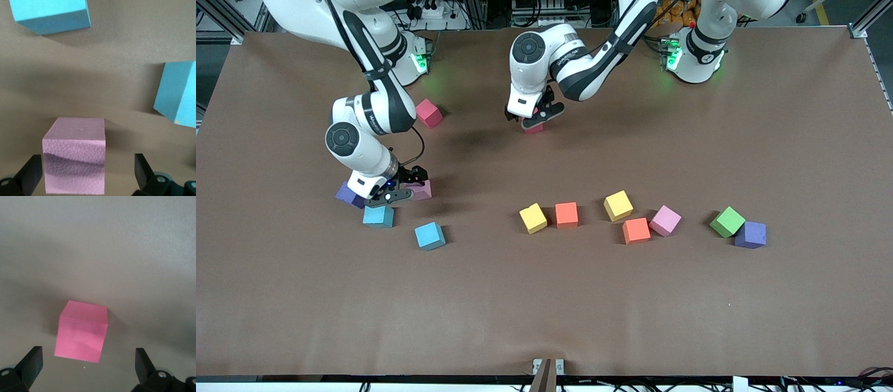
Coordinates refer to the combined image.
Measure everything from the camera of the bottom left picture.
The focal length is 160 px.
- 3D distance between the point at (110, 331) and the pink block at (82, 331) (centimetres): 8
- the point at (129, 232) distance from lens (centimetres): 21
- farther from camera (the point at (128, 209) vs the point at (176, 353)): point at (176, 353)
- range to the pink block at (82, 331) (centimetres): 19
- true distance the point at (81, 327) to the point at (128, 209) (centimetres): 16
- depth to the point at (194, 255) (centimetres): 22
